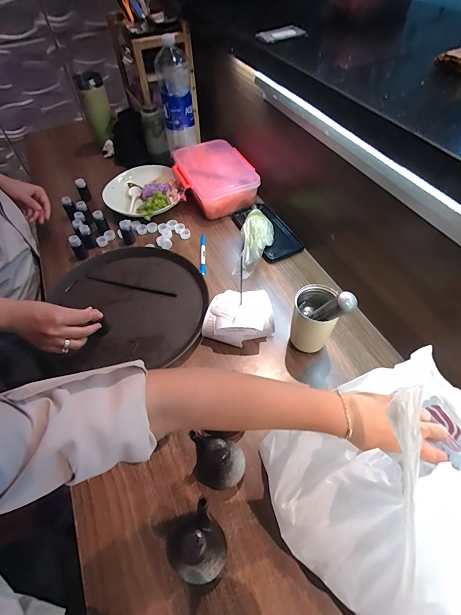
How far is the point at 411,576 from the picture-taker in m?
0.292

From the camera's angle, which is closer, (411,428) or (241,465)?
(411,428)

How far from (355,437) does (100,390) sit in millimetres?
283

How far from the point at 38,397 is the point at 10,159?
7.196 ft

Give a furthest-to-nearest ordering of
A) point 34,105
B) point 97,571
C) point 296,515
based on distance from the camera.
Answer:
point 34,105
point 97,571
point 296,515

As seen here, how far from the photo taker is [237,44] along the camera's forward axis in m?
0.839

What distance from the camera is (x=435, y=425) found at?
39.1 centimetres

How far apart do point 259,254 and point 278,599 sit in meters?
0.565

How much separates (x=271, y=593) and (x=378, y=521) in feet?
0.589

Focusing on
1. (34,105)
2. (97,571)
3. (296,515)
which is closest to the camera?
(296,515)

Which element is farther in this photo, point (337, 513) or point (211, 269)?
point (211, 269)

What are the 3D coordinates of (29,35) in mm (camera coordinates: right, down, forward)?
(-1005, -1359, 1576)

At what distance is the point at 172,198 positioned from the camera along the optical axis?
2.749 ft

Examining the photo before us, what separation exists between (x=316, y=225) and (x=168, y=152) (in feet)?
1.773

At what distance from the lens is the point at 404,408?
304mm

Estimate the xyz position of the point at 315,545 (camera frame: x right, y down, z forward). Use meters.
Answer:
(0.100, 0.282, 0.378)

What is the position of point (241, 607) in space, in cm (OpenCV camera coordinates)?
(1.3, 37.0, 39.1)

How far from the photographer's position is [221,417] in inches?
12.11

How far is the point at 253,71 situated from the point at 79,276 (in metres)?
0.575

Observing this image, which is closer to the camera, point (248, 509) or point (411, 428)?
point (411, 428)

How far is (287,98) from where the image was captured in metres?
0.606

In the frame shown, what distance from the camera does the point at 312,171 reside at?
0.781 meters

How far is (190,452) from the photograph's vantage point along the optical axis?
0.500m
